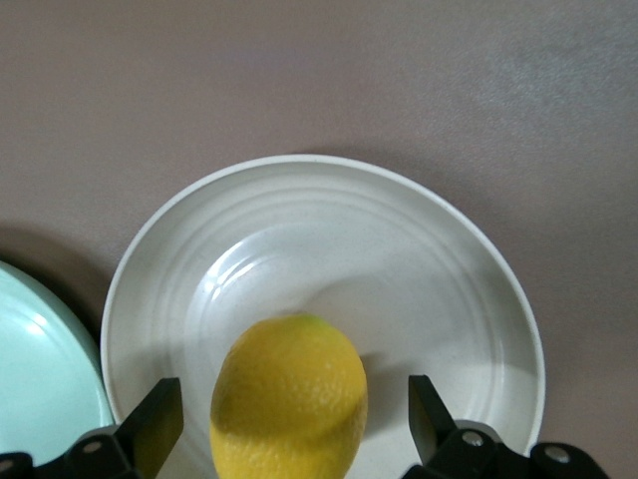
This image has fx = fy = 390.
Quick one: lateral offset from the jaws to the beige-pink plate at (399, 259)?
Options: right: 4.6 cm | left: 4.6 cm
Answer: right: 4.6 cm
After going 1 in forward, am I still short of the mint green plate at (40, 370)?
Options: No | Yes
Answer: Yes
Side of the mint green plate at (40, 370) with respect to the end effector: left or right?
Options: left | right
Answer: left
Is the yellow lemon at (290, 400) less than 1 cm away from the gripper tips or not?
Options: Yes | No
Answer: No
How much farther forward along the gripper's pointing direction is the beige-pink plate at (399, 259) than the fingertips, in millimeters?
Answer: 15 mm
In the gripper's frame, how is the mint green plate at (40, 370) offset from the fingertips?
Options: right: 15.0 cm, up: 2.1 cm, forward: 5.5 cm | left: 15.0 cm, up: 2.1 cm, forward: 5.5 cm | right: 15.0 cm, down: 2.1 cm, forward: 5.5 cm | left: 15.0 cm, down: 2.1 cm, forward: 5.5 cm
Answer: left: 15.0 cm, down: 2.1 cm, forward: 5.5 cm
